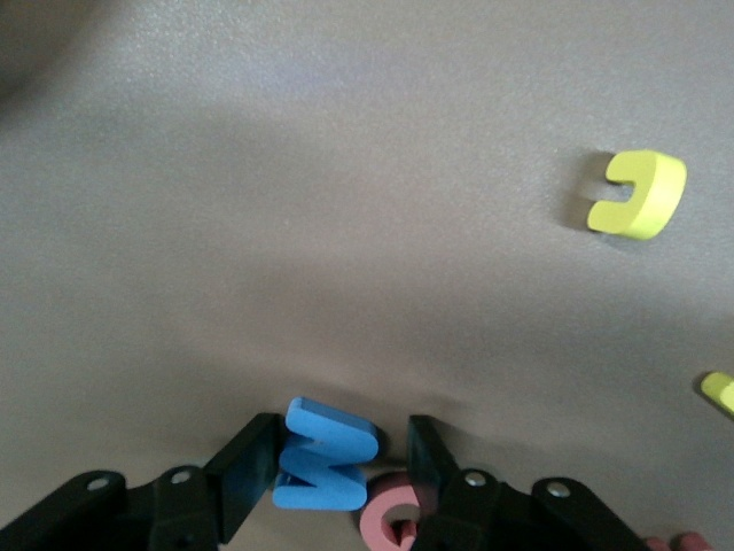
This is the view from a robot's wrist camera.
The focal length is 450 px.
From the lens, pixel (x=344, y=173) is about 13.1 cm away.
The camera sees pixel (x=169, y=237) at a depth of 13.6 cm.
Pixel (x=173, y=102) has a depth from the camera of 12.6 cm.
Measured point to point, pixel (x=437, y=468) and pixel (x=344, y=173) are 8.7 cm apart.
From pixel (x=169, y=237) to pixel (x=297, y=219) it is 4.0 cm.
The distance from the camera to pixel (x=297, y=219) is 13.4 cm.
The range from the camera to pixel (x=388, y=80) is 12.5 cm.
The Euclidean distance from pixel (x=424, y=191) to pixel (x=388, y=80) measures 3.3 cm.
